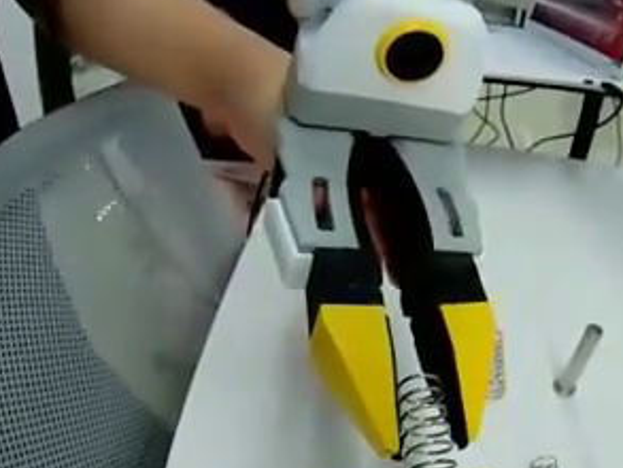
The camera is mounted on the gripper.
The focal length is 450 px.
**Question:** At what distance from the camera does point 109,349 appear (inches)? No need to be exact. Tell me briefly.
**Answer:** Approximately 10 in.

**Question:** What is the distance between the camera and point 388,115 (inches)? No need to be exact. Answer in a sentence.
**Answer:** It's 7 in away.

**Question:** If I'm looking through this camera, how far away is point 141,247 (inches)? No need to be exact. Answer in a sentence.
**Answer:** It's 12 in away.

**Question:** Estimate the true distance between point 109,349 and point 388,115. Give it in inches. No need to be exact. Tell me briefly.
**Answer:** About 8 in apart.

